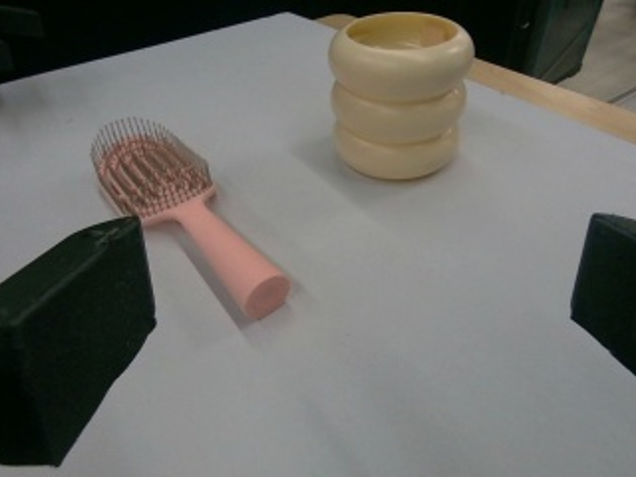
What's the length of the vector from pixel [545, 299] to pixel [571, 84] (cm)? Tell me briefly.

About 220.5 cm apart.

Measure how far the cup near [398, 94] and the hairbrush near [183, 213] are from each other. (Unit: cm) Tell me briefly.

That's roughly 16.4 cm.

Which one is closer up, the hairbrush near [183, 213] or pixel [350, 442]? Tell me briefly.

Pixel [350, 442].

